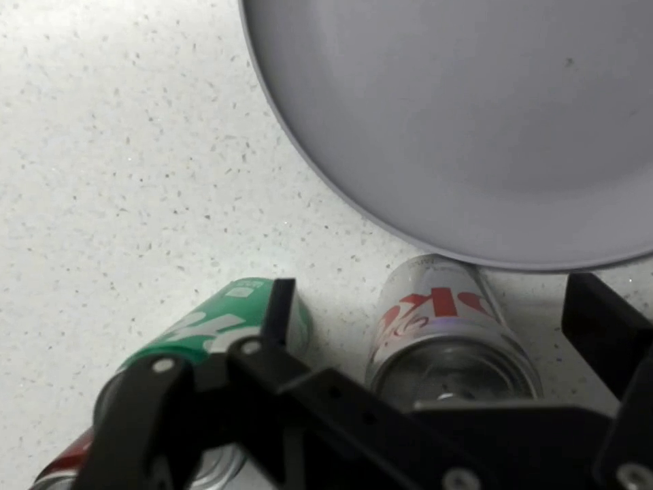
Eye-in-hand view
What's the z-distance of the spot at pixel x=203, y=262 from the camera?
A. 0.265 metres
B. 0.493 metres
A
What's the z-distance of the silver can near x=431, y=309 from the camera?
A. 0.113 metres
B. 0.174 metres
B
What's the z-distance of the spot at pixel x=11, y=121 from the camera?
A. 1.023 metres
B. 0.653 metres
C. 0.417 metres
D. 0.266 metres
D
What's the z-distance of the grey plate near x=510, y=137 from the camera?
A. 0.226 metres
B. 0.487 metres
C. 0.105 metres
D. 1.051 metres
A
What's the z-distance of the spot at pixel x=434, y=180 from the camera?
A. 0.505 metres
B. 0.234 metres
B
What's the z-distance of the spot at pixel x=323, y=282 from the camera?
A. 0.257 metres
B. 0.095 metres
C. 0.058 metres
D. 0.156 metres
A
